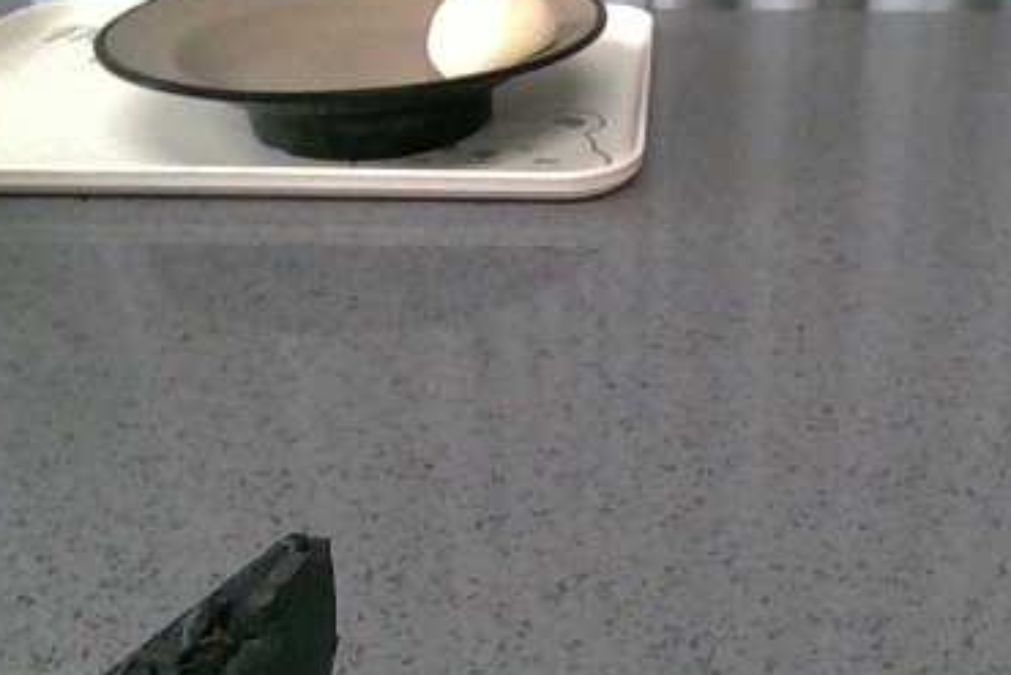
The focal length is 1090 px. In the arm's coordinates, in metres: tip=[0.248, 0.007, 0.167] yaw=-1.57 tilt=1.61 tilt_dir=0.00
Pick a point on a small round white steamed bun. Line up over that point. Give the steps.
Small round white steamed bun: at (490, 23)
Where the gripper would land: below the picture
Error right in the picture ≈ -0.085 m
Error up in the picture ≈ 0.394 m
Picture right, in the arm's axes = (cos(yaw), sin(yaw)) = (cos(-1.57), sin(-1.57)) = (0.001, -1.000)
Picture up, in the arm's axes = (-sin(yaw), cos(yaw)) = (1.000, 0.001)
Move = error right × picture right + error up × picture up = -0.085 × (0.001, -1.000) + 0.394 × (1.000, 0.001) = (0.394, 0.085) m
Target = tip + move = (0.248, 0.007) + (0.394, 0.085) = (0.642, 0.092) m
Length of the move = √(0.394² + 0.085²) = 0.403 m
Lined up already (within 0.02 m)? 0.403 ≥ 0.02, so no
